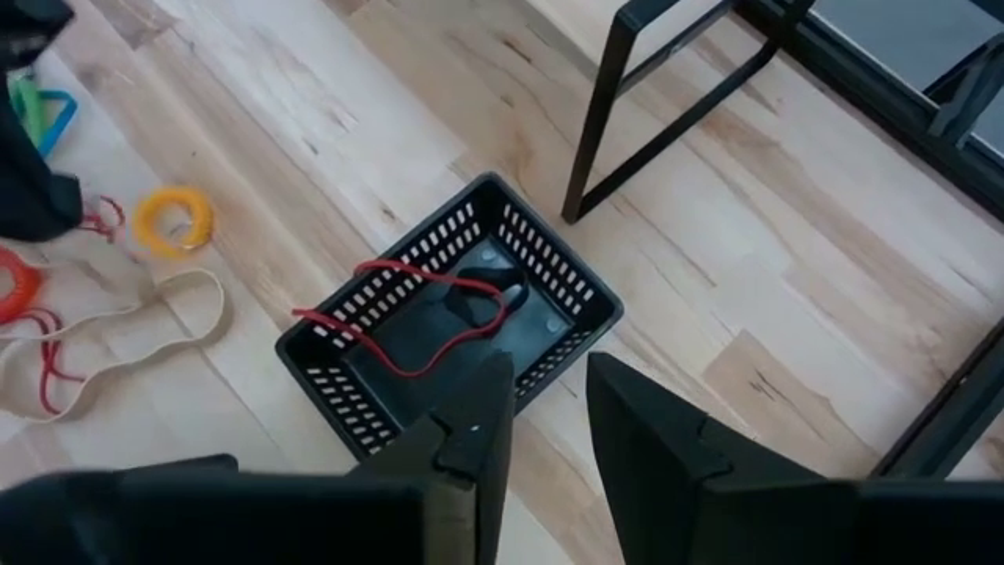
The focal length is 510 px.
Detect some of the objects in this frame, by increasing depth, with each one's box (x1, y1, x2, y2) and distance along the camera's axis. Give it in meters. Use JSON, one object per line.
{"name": "black plastic basket", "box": [276, 174, 623, 458], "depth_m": 0.317}
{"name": "black plastic part", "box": [442, 267, 530, 328], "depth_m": 0.324}
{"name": "red string", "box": [9, 308, 85, 416], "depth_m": 0.325}
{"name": "beige strap", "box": [0, 243, 227, 424], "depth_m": 0.335}
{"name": "black metal frame", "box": [562, 0, 1004, 477], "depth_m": 0.339}
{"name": "yellow ring", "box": [133, 187, 213, 259], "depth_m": 0.344}

